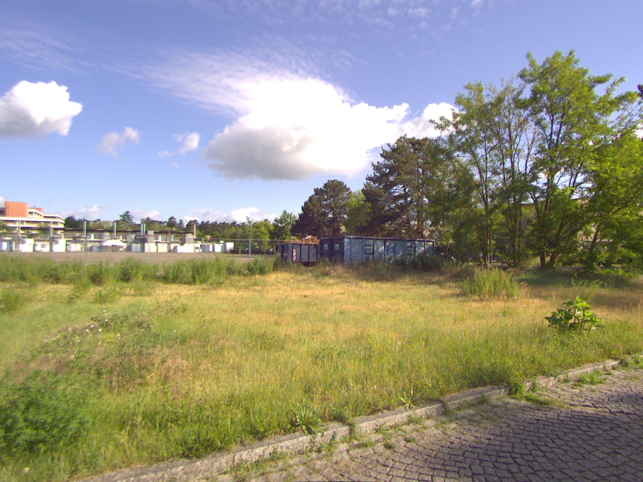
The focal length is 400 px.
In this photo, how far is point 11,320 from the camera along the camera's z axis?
6.97 meters

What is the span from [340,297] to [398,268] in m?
8.67

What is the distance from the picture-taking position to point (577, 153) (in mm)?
15068

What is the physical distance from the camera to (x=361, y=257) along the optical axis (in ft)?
68.5

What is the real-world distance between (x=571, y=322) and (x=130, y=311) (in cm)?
810

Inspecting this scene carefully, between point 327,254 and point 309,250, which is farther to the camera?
point 309,250

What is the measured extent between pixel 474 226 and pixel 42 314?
17.5 m

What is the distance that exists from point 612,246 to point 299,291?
13.0 m

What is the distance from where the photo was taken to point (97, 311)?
333 inches

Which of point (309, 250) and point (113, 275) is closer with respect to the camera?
point (113, 275)

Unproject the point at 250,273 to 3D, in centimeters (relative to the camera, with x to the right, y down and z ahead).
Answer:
(-283, 126, 1614)

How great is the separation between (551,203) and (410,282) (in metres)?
6.65

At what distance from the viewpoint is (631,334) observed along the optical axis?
5994 mm

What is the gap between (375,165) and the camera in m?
60.9

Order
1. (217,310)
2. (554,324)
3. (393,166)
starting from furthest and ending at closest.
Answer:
(393,166)
(217,310)
(554,324)

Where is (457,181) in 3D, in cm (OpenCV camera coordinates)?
(666, -280, 1914)

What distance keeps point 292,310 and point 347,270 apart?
8.67 m

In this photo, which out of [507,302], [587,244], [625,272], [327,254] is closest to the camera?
[507,302]

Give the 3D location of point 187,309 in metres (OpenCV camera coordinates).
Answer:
(-2.72, 1.33, 8.19)

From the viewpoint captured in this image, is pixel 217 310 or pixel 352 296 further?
pixel 352 296

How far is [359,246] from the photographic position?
2090cm

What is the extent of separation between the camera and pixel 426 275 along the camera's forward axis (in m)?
16.5

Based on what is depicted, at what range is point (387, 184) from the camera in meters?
60.2
